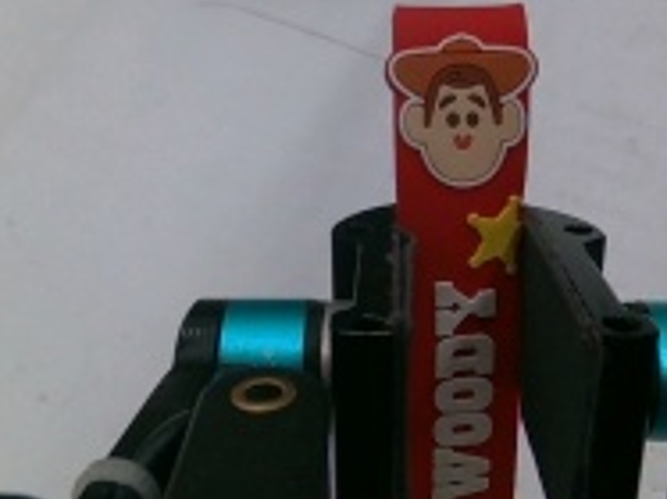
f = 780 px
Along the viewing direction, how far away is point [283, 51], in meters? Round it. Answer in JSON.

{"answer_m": 0.28}

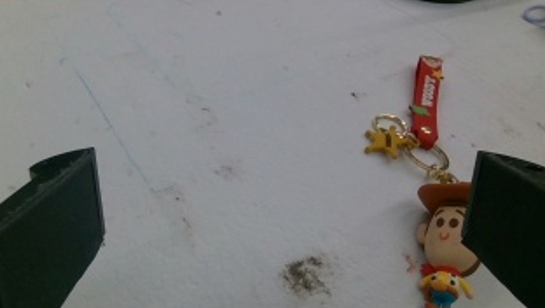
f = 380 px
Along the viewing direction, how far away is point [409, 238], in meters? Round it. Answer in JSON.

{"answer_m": 0.21}

